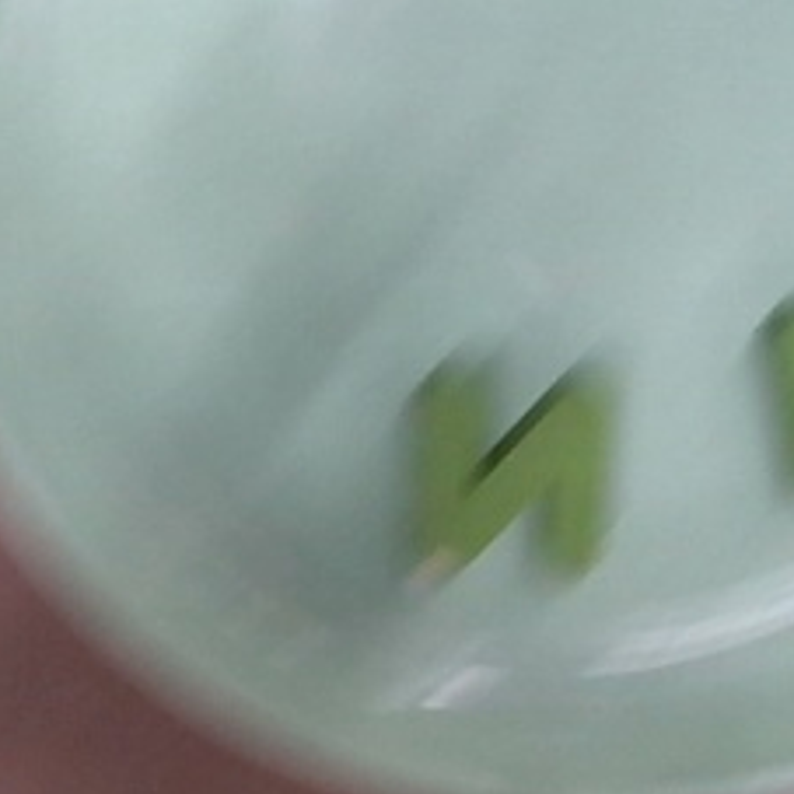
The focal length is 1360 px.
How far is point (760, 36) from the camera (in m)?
0.20
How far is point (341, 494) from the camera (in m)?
0.21
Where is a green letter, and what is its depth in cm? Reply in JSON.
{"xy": [550, 459], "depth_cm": 20.8}
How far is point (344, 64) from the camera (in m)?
0.19
